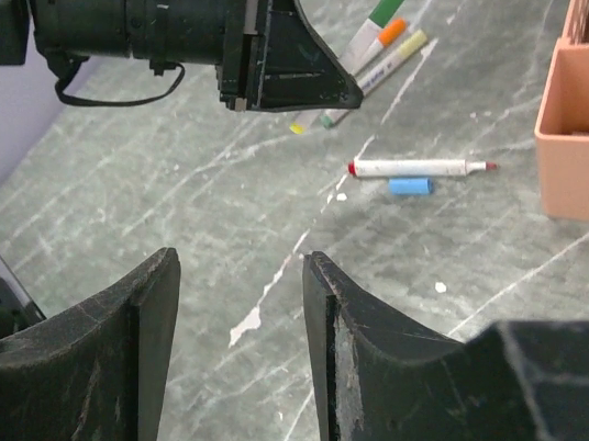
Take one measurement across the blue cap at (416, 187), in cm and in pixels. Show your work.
True span ≈ 3.2 cm
Edges: (388, 187), (432, 187)
Span in pixels = 432 - 388 = 44 px
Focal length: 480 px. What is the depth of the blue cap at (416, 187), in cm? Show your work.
Depth = focal length * true span / span in pixels = 480 * 3.2 / 44 = 34.9 cm
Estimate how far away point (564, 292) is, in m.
0.285
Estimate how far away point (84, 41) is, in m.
0.271
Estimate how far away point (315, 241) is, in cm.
38.9
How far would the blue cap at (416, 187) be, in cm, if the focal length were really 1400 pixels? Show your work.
Depth = focal length * true span / span in pixels = 1400 * 3.2 / 44 = 101.8 cm
